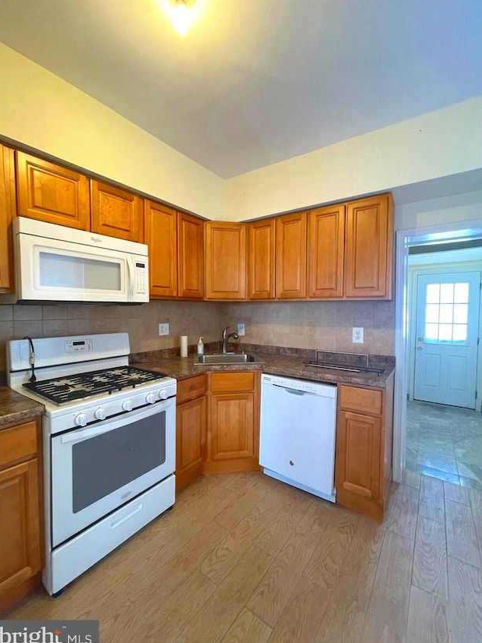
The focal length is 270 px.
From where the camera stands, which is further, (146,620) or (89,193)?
(89,193)

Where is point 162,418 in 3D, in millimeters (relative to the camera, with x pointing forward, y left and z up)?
(1797, 520, -644)

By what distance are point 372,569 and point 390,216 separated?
7.15 feet

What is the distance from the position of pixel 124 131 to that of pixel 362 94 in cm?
153

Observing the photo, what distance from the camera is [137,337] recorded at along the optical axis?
2374mm

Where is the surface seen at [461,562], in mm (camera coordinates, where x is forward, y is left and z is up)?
(1519, -1229, -1343)

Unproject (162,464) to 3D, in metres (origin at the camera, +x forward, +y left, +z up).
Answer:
(1.80, 0.52, -0.95)

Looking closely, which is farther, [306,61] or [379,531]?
[379,531]

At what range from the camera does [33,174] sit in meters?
1.51

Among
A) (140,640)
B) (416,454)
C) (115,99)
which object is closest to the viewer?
(140,640)

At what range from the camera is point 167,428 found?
72.2 inches

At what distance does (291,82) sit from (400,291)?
5.39 feet

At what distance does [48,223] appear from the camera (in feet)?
5.00

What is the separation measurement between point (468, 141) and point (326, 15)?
1.11 meters

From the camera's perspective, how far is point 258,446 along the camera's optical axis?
2316 mm

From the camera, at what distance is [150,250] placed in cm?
211

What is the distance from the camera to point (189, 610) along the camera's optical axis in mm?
1274

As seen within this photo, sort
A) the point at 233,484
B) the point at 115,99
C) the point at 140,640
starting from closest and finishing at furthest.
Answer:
the point at 140,640, the point at 115,99, the point at 233,484

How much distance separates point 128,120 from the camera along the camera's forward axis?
187 cm

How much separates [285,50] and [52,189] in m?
1.44

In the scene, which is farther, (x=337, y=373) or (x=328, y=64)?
(x=337, y=373)

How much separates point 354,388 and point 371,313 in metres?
0.81

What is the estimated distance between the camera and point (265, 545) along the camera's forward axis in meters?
1.64
